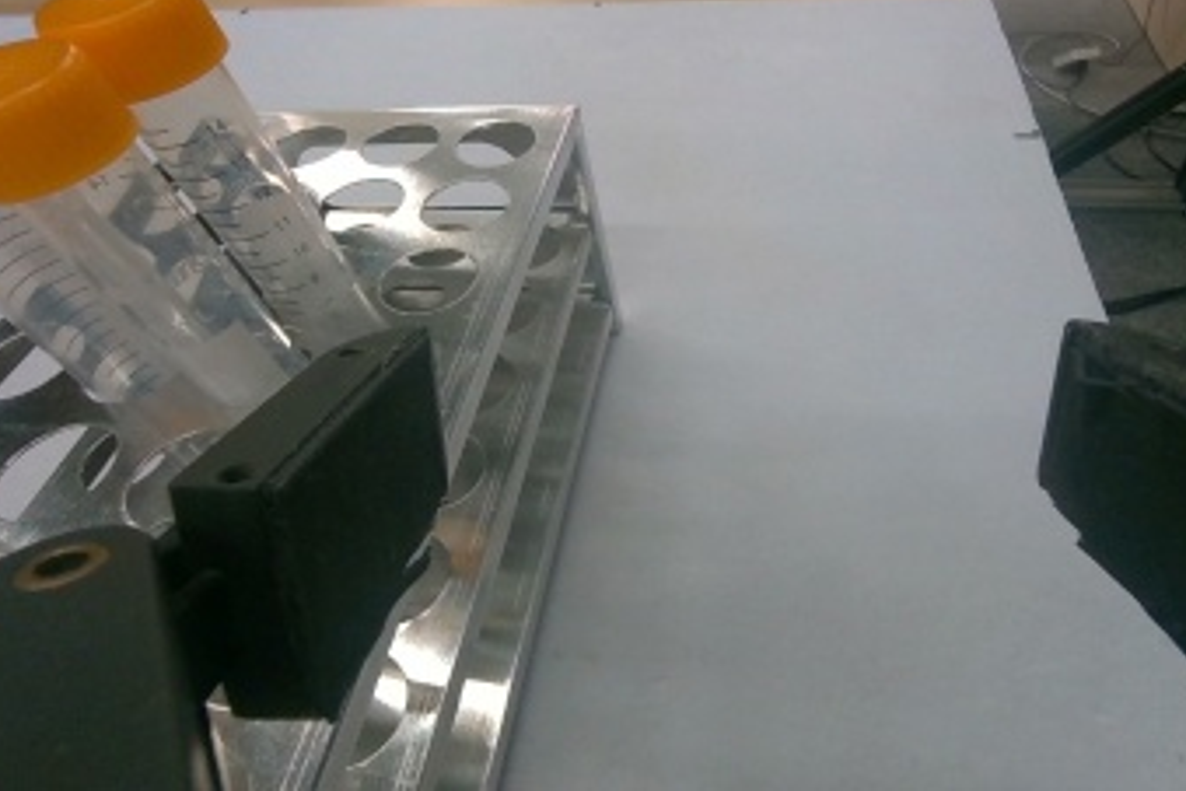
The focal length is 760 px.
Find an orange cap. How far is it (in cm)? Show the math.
Position in the image: (43, 124)
Endpoints: (41, 43), (41, 194)
Apparent size = 194 - 43 = 151 px
Physical size: about 1.9 cm
Depth = focal length * physical size / apparent size = 760 * 1.9 / 151 = 9.6 cm
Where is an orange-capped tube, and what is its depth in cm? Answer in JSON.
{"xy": [134, 15], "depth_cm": 10.3}
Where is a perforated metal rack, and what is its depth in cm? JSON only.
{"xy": [449, 187], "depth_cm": 16.7}
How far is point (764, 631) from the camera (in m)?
0.177
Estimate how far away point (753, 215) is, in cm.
27.3
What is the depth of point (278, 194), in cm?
13.0
